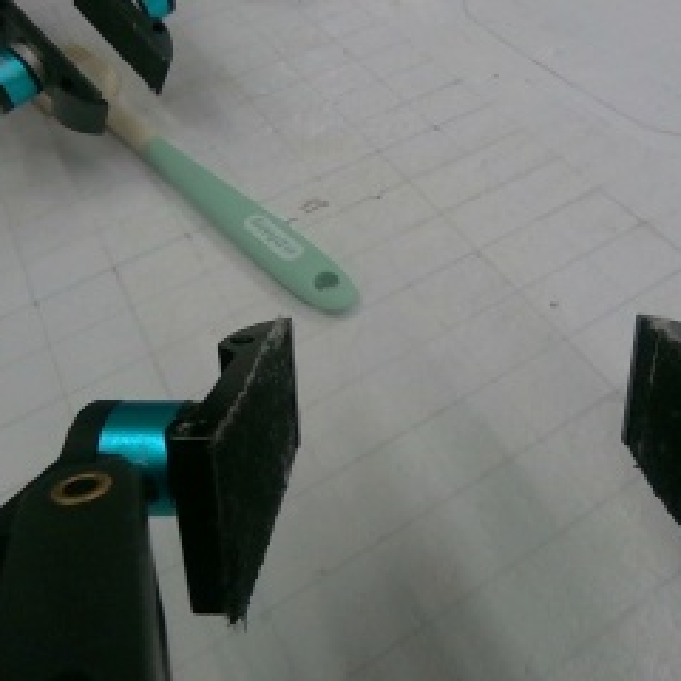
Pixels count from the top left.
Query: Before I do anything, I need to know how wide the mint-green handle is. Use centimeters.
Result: roughly 1.5 cm
